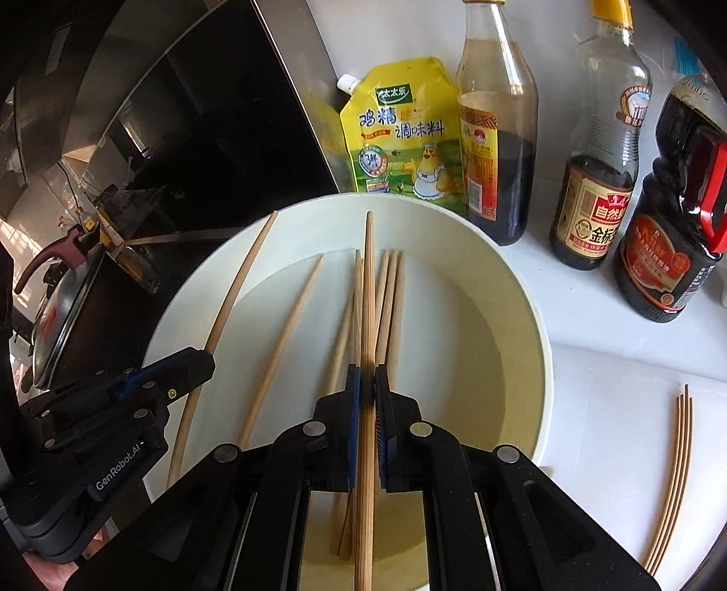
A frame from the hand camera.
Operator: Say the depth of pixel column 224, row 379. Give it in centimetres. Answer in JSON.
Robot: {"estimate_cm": 21.8}
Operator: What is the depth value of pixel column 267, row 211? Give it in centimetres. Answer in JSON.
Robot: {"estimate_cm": 32.7}
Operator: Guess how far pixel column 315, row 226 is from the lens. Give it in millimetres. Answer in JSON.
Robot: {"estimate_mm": 241}
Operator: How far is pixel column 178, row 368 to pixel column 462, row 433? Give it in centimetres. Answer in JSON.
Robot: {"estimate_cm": 16.7}
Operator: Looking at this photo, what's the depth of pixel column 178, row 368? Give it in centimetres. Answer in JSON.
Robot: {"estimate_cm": 12.3}
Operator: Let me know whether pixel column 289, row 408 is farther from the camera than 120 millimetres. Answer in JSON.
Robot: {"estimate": true}
